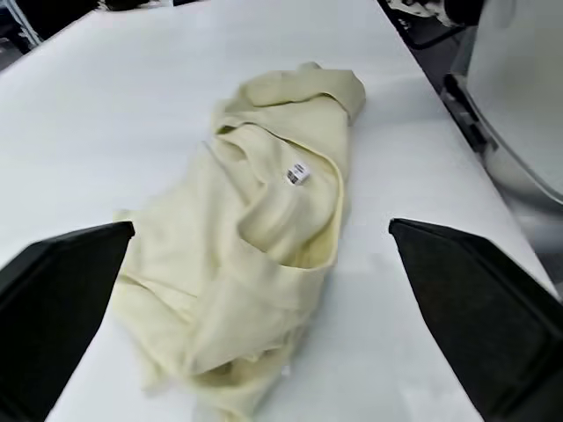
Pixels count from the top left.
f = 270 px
1. Estimate depth: pixel column 350, row 304.
around 16.4 cm
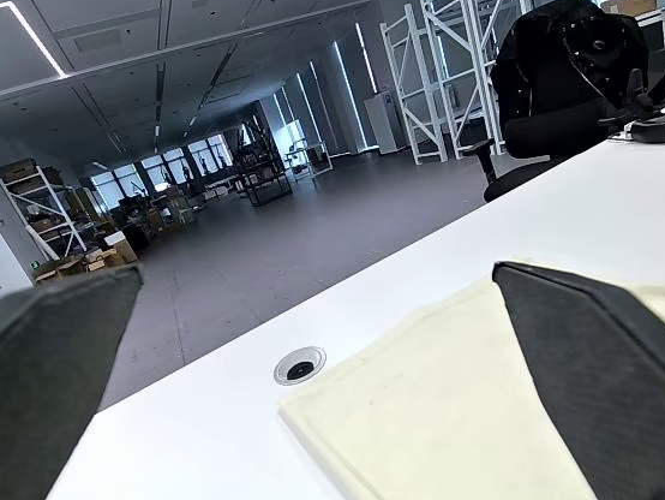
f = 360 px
2. Estimate depth: pixel column 588, row 463.
around 6.0 cm
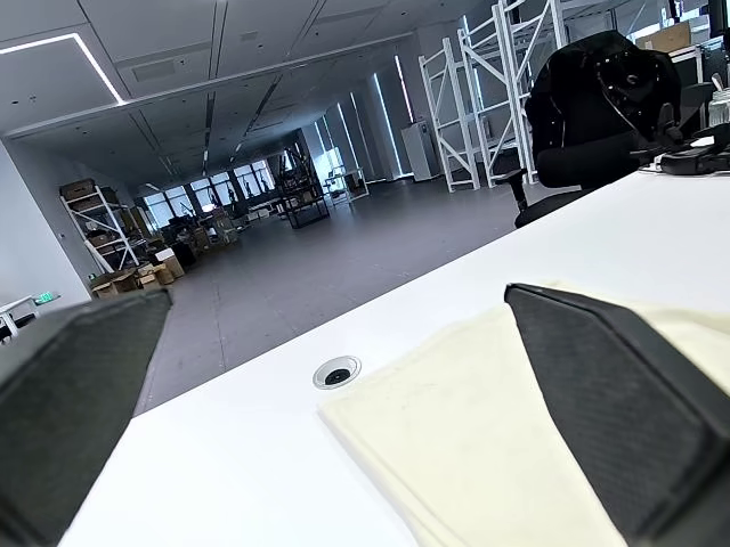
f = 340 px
3. Estimate depth: pixel column 285, row 501.
around 27.8 cm
